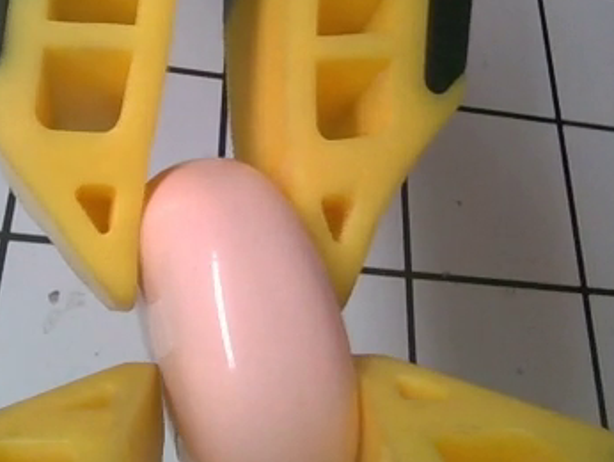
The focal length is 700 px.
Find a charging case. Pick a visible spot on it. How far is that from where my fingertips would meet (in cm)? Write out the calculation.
Where the fingertips would meet: at (251, 396), depth ≈ 9.3 cm
Charging case: at (247, 363), depth ≈ 7.5 cm
Forward = object depth − fingertip depth = 7.5 − 9.3 = -1.8 cm
Right of the fingertips ≈ -0.1 cm
Down from the fingertips ≈ -1.0 cm
Distance = √(forward² + right² + down²) = √((-1.8)² + (-0.1)² + (-1.0)²) = 2.1 cm
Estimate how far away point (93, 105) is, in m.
0.095
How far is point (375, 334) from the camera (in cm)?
34.2
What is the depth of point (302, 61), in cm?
9.1
